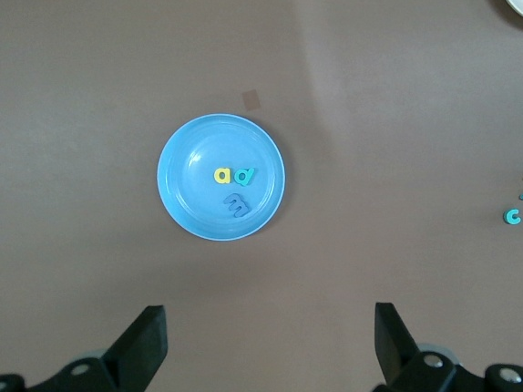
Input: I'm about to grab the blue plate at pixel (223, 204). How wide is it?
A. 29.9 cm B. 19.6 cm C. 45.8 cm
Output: B
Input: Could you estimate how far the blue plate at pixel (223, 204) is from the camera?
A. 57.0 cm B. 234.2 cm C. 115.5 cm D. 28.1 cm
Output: A
